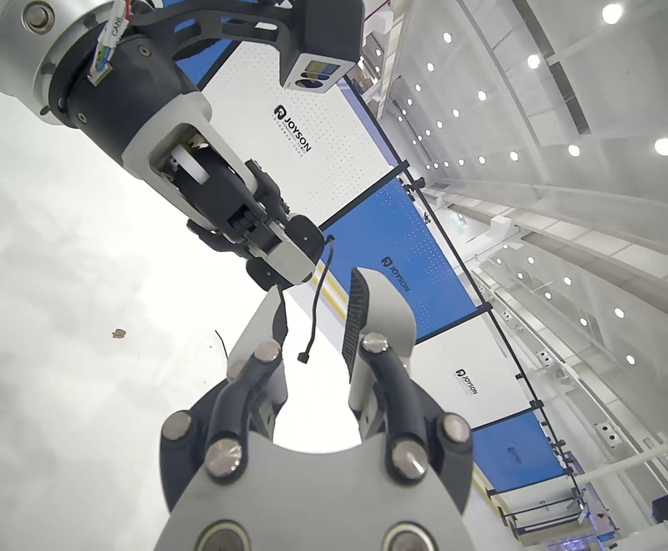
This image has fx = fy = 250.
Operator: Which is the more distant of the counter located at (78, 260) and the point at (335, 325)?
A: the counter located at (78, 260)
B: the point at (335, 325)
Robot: B: the point at (335, 325)
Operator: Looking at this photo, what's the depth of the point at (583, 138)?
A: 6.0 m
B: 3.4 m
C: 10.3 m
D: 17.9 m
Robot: B: 3.4 m
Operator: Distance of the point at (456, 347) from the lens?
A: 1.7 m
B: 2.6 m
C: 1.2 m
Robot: B: 2.6 m
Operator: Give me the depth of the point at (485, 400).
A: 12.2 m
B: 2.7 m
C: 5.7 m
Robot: B: 2.7 m
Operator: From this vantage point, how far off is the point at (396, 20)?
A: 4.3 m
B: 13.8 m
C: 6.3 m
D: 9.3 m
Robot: A: 4.3 m
